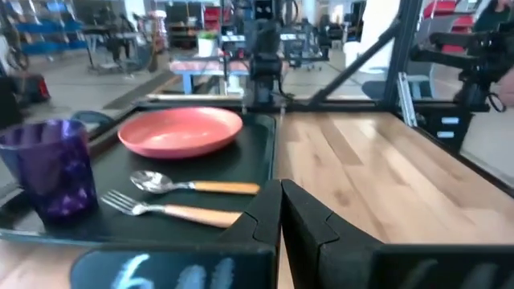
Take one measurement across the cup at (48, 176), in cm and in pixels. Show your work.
Real size ≈ 13.4 cm
Edges: (39, 123), (56, 223)
Size in the image = √((56 − 39)² + (223 − 123)²) = 101 px
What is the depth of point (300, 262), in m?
0.076
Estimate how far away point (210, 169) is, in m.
0.459
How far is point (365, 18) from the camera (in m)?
4.139
